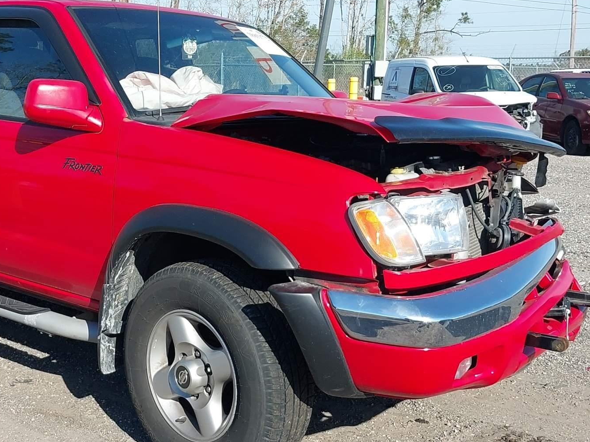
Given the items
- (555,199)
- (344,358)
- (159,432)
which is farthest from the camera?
(555,199)

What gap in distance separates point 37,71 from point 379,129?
1972 mm

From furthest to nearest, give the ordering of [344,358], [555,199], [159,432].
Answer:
[555,199] → [159,432] → [344,358]

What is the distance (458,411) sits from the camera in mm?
4313

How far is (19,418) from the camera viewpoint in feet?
13.2

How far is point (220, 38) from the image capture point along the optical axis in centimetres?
458

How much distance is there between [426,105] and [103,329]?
1.76 meters

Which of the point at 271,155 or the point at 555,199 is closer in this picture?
the point at 271,155

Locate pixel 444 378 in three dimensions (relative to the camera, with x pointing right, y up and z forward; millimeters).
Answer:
(517, -551, 3029)

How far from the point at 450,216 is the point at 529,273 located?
1.65ft

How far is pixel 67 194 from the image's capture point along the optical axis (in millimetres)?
3776

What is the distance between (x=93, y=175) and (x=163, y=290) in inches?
26.1

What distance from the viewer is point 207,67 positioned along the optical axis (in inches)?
169

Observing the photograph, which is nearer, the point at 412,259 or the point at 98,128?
the point at 412,259

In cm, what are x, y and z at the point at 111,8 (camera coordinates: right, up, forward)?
(-94, 109, 427)

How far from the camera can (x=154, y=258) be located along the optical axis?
3.75m

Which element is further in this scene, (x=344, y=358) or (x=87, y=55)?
(x=87, y=55)

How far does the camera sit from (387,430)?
405 cm

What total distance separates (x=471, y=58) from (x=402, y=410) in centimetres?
1295

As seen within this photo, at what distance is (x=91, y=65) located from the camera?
3850mm

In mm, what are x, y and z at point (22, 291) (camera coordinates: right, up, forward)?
(-1395, -360, 4206)

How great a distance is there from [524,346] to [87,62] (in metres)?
2.28

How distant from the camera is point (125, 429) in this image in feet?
13.0
